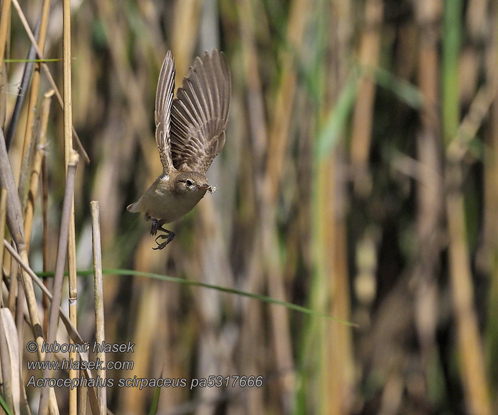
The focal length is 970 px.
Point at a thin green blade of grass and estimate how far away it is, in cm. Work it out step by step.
Pixel: (209, 286)
Edges: (36, 273), (355, 326)
Apparent size = √((355 − 36)² + (326 − 273)²) = 323 px
Actual size ≈ 14.9 cm
Depth = focal length × actual size / apparent size = 970 × 14.9 / 323 = 44.7 cm
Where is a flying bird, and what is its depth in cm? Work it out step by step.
Pixel: (186, 139)
Edges: (158, 248), (214, 49)
Apparent size = √((214 − 158)² + (248 − 49)²) = 207 px
Actual size ≈ 11.3 cm
Depth = focal length × actual size / apparent size = 970 × 11.3 / 207 = 53.0 cm
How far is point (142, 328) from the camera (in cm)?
72.8
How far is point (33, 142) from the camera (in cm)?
46.6
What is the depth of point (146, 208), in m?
0.519
